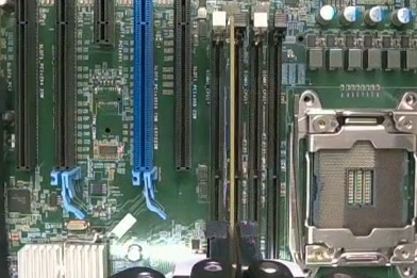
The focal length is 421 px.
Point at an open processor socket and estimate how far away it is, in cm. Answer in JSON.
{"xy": [362, 186], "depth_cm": 22.6}
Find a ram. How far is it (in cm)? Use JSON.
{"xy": [232, 135], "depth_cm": 21.7}
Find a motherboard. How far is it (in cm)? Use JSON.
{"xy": [112, 155], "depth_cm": 22.3}
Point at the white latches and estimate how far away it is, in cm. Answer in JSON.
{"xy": [218, 18], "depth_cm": 20.4}
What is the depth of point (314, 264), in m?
0.223
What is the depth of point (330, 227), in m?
0.224
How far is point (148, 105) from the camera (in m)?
0.217
